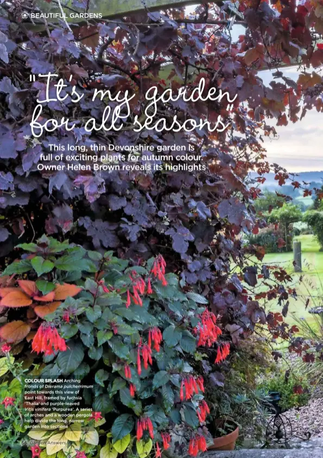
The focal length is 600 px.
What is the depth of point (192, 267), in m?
1.72
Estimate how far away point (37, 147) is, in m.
1.51
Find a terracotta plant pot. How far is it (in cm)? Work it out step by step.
Pixel: (226, 441)
Opposite edges: (208, 449), (238, 434)
Span in the image = √((238 − 208)² + (449 − 434)²) = 34 px
True span ≈ 10.8 cm
Distance = focal length × true span ÷ span in the image = 600 × 10.8 ÷ 34 = 190.6 cm
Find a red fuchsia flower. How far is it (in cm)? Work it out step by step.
Pixel: (207, 329)
Opposite edges: (207, 346), (208, 310)
Span in the image = √((208 − 207)² + (346 − 310)²) = 36 px
True span ≈ 9.0 cm
Distance = focal length × true span ÷ span in the image = 600 × 9.0 ÷ 36 = 150.0 cm
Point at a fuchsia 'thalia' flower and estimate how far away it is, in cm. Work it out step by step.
Pixel: (48, 340)
Opposite edges: (36, 332), (64, 351)
Span in the image = √((64 − 36)² + (351 − 332)²) = 34 px
True span ≈ 7.4 cm
Distance = focal length × true span ÷ span in the image = 600 × 7.4 ÷ 34 = 130.6 cm
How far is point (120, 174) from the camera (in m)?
1.59
